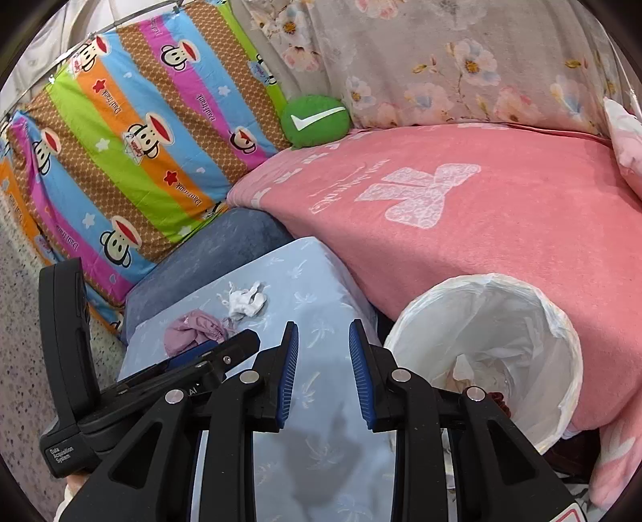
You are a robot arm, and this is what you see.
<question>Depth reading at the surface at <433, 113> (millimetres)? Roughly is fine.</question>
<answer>758</answer>
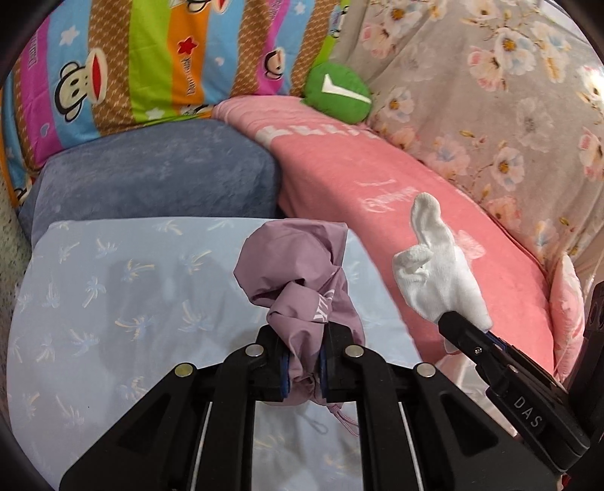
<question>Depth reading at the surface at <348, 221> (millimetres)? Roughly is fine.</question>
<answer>505</answer>
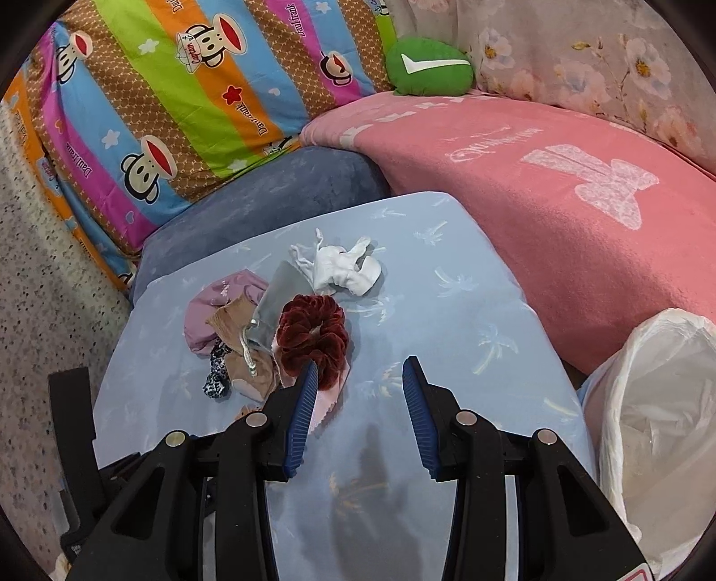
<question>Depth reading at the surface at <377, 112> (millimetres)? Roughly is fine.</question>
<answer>720</answer>
